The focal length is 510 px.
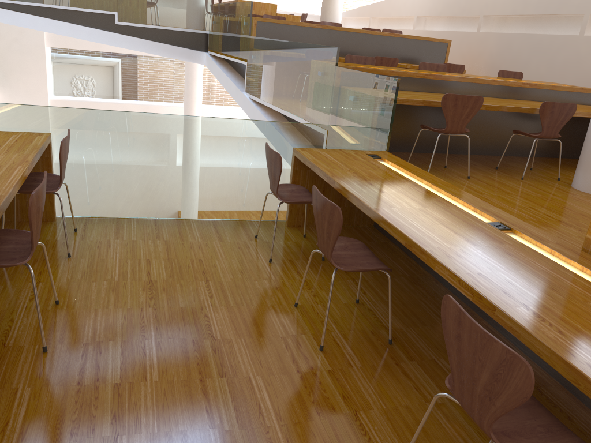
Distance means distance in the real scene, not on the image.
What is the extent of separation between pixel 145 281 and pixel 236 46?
5.70 meters

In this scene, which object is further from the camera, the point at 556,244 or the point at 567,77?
the point at 567,77

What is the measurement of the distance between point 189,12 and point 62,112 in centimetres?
651

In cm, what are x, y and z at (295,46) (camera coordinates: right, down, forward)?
(0, -191, 560)

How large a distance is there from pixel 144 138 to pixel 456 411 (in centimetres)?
262

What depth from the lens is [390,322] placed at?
247 centimetres

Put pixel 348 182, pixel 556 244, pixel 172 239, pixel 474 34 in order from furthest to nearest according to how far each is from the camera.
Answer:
pixel 474 34
pixel 172 239
pixel 348 182
pixel 556 244

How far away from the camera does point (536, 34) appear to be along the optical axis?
24.1 ft

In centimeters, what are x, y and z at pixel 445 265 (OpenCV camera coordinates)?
(57, 17, 194)

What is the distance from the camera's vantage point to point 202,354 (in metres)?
2.26

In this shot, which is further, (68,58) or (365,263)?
(68,58)

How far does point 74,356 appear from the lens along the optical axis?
7.08ft

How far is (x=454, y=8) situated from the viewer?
30.2 ft

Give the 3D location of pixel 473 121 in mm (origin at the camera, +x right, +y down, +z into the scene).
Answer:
(1853, -1042, 5326)

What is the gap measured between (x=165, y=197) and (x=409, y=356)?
84.5 inches

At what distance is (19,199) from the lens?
3.42m

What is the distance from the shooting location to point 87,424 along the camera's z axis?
1806 mm

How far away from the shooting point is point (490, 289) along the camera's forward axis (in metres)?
1.77

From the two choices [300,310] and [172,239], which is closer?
[300,310]

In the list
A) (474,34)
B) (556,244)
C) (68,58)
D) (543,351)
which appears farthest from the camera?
(68,58)

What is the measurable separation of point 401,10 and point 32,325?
10.6 m

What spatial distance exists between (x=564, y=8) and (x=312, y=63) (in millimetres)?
4018

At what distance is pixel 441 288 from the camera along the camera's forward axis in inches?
124
